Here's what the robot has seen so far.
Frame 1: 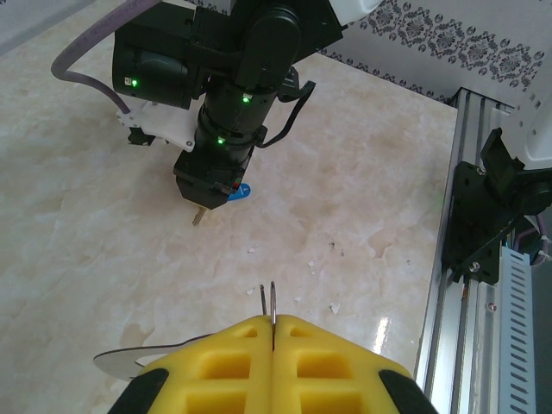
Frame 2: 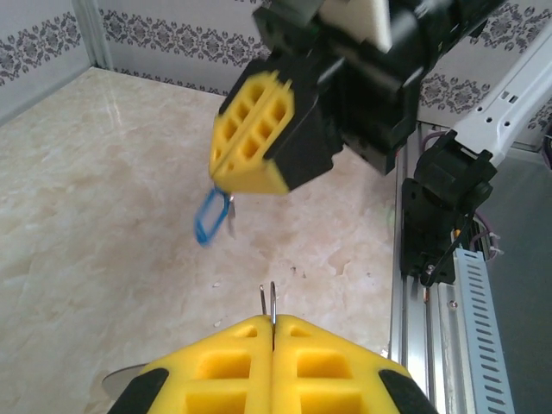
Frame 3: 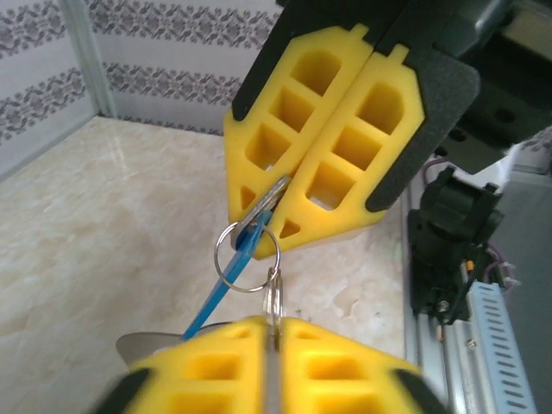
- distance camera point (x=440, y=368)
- 0.378m
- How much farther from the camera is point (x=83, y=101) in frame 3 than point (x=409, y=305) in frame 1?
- 0.423m
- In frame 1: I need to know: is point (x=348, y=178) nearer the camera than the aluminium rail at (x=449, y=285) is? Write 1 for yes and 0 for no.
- 0
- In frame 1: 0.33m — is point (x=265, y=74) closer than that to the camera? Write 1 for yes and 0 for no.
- 1
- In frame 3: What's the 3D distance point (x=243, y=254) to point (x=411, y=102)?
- 0.057m
